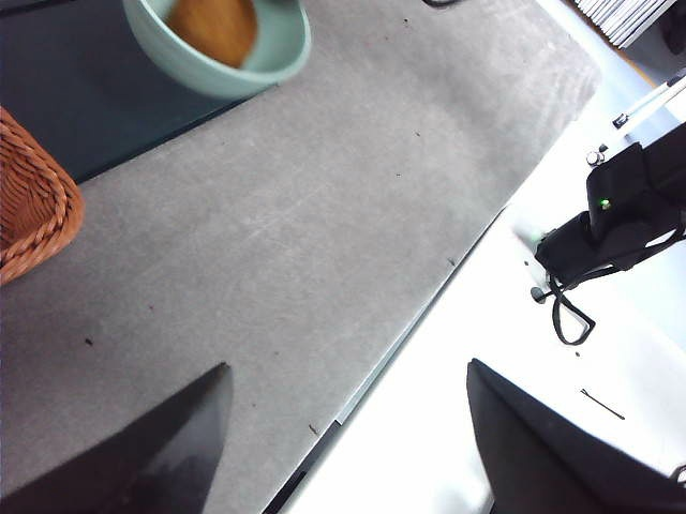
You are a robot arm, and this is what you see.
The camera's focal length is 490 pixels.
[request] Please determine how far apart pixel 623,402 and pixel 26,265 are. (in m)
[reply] 0.528 m
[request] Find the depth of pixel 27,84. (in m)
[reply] 0.363 m
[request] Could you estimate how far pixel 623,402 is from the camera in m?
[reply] 0.498 m
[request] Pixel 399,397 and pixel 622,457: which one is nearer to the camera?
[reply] Pixel 622,457
